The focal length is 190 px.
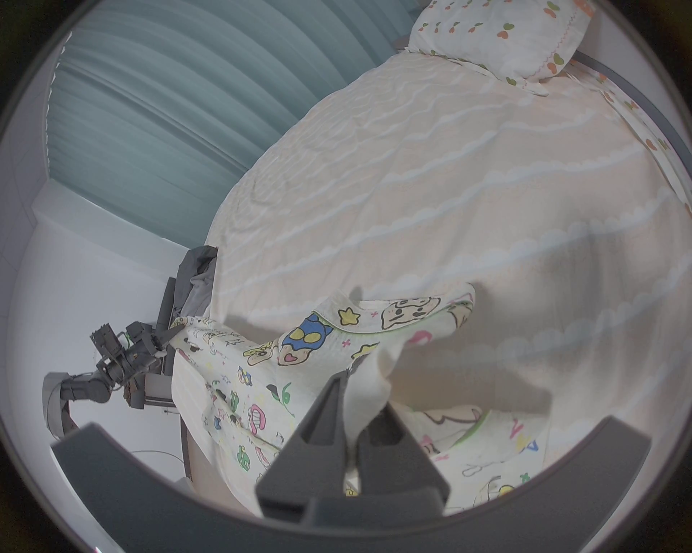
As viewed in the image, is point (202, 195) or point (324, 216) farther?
point (202, 195)

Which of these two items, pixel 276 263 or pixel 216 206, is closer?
pixel 276 263

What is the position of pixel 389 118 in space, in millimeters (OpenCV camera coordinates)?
(89, -318, 300)

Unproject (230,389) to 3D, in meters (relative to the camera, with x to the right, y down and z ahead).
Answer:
(-0.223, 0.217, 0.291)

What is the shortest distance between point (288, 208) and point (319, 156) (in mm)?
161

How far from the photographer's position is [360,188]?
10.77 inches

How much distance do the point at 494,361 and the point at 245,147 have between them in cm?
165.9

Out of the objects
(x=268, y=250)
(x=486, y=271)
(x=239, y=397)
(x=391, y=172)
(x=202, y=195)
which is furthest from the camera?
(x=202, y=195)

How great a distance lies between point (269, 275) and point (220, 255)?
1.531ft

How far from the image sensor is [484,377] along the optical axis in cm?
11.2

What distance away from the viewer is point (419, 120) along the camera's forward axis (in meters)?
0.245

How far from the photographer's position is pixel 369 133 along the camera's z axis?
0.323 metres

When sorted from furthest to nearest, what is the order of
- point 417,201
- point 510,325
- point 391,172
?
point 391,172
point 417,201
point 510,325

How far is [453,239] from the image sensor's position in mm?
159

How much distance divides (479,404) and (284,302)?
10.92 inches

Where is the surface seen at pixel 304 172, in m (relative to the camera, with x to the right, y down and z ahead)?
(-0.106, -0.269, 0.435)

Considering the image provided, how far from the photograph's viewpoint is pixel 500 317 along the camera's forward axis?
11.9cm

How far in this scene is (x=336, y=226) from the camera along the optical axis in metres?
0.276

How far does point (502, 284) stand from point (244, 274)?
0.490 meters

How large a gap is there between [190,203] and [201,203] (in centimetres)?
12.3

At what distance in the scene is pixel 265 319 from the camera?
31.0cm

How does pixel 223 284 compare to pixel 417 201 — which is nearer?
pixel 417 201

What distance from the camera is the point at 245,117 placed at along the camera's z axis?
2.987ft
